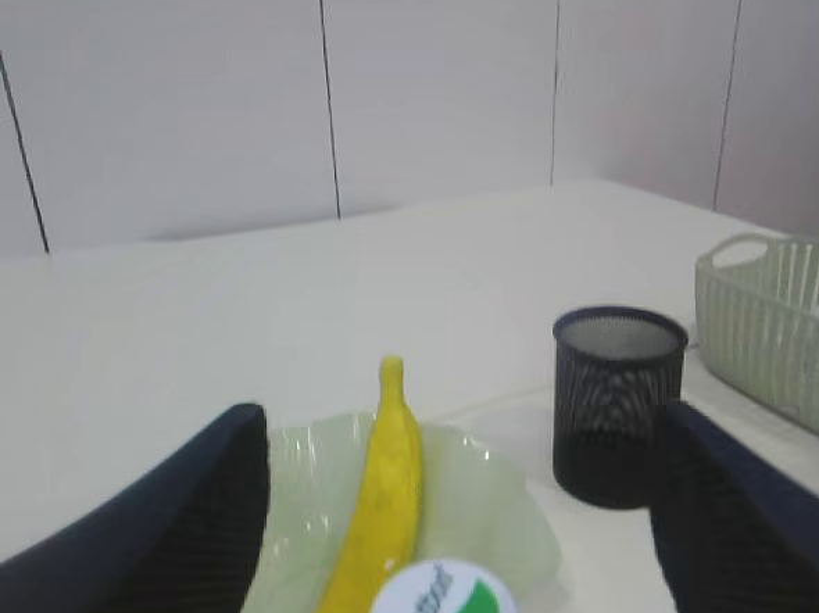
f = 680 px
### What lateral offset separates the cap @ (442,597) from the gripper's fingertips? Use millimeters. A rough figure will do.
Left by 3mm.

### Compute the depth of the cap @ (442,597) in camera coordinates. Use millimeters. A rough figure will do.
148mm.

### In the robot's wrist image, does the tool tip move up or down to aim at the cap @ (442,597)?
Down.

